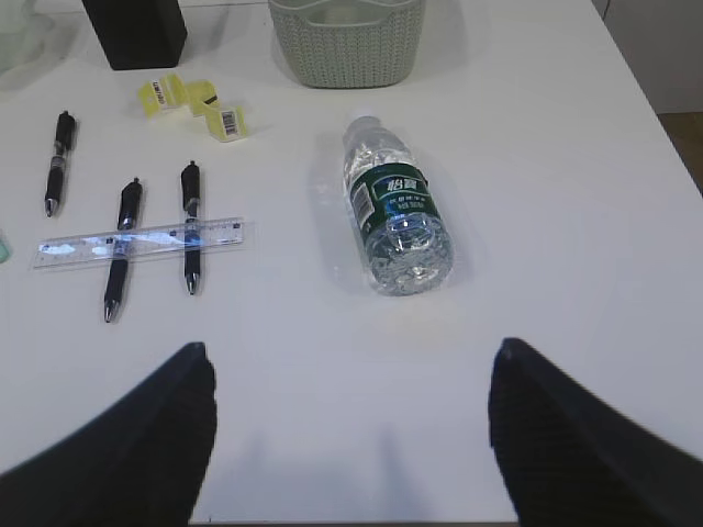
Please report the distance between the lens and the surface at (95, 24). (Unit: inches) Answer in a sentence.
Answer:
The depth at the surface at (95, 24) is 22.1 inches.
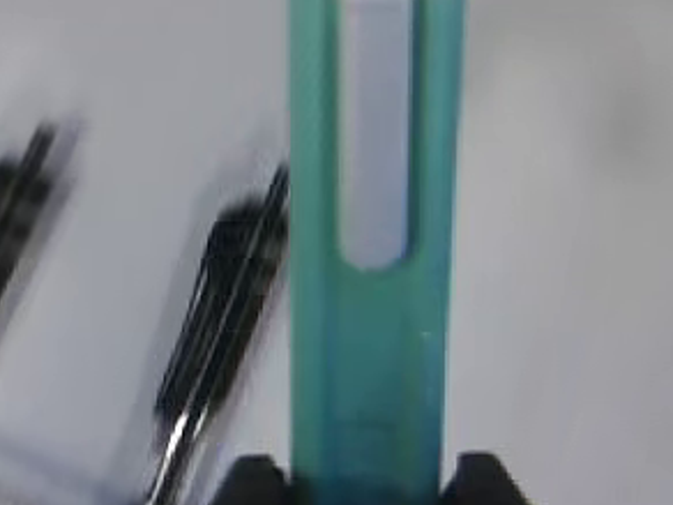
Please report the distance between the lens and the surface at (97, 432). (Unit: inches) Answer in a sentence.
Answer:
The depth at the surface at (97, 432) is 9.8 inches.
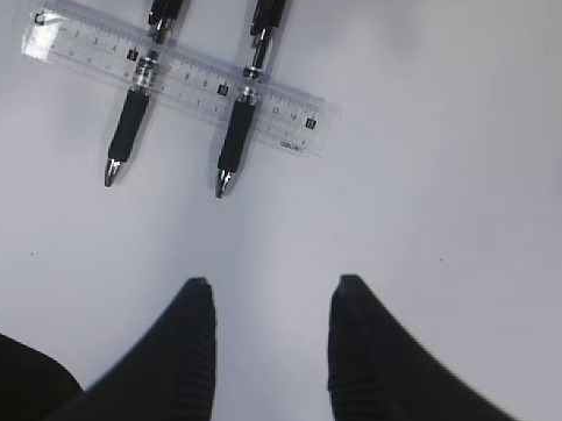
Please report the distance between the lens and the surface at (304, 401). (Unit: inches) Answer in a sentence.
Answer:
The depth at the surface at (304, 401) is 13.5 inches.
